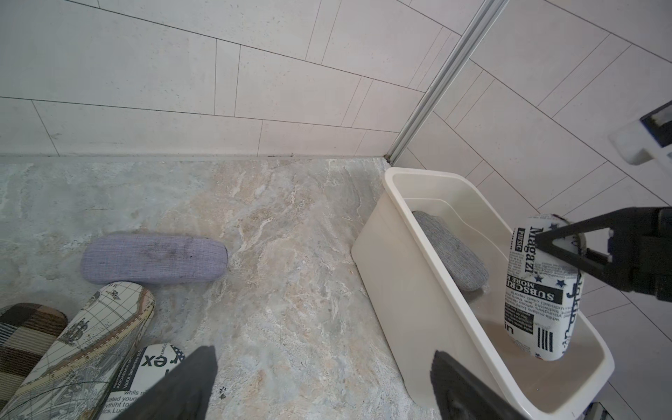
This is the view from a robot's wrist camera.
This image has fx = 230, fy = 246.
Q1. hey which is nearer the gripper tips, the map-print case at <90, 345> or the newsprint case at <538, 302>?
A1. The map-print case

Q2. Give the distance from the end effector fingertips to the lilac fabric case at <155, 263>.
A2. 28.8 cm

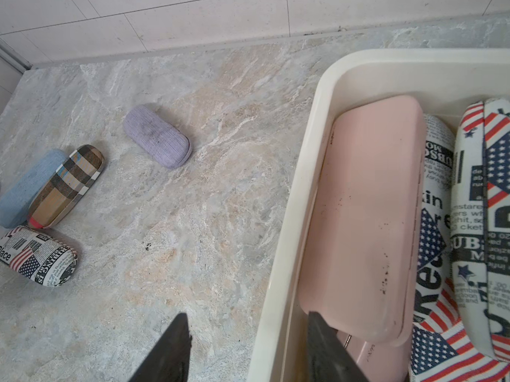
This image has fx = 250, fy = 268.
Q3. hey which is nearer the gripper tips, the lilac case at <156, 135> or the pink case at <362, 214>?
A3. The pink case

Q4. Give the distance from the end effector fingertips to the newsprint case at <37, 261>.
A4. 44.9 cm

